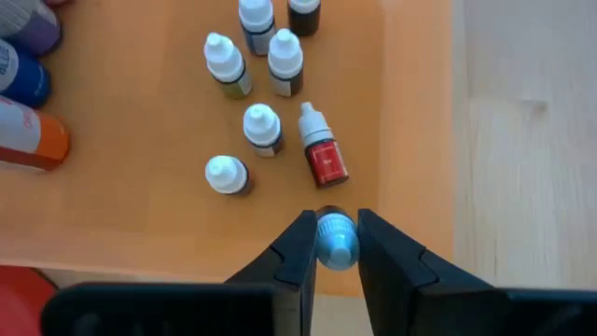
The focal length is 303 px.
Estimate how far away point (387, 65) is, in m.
0.183
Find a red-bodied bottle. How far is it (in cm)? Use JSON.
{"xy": [320, 147], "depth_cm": 15.5}
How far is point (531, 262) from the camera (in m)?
0.165
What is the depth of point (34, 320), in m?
0.138
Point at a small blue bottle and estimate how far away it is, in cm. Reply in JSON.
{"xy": [336, 240], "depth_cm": 8.9}
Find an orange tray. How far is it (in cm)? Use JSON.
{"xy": [140, 196], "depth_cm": 16.7}
